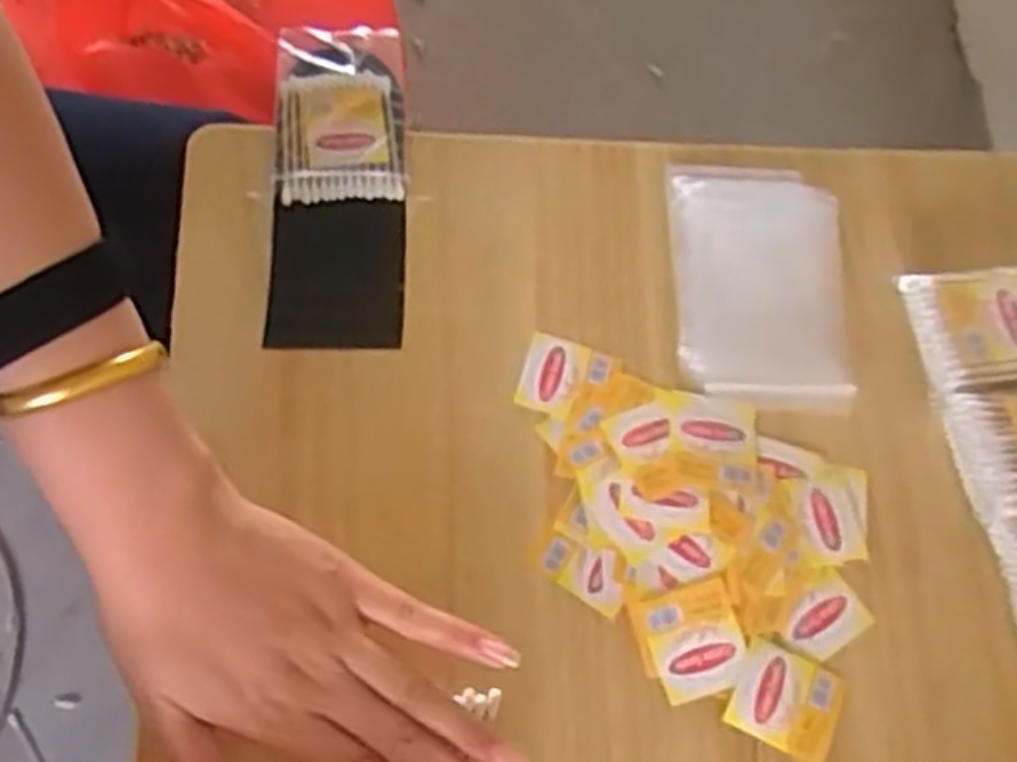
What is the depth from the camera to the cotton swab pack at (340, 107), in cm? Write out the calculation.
Edge pixels: (340, 31), (340, 203)
Physical span across the line of sight ≈ 8.6 cm
Apparent span = 203 − 31 = 172 px
Focal length ≈ 1080 px
Distance = focal length × physical span / apparent span = 1080 × 8.6 / 172 = 54.0 cm
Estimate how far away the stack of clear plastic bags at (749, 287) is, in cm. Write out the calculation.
Edge pixels: (760, 167), (760, 411)
Physical span across the line of sight ≈ 11.6 cm
Apparent span = 411 − 167 = 244 px
Distance = focal length × physical span / apparent span = 1080 × 11.6 / 244 = 51.3 cm
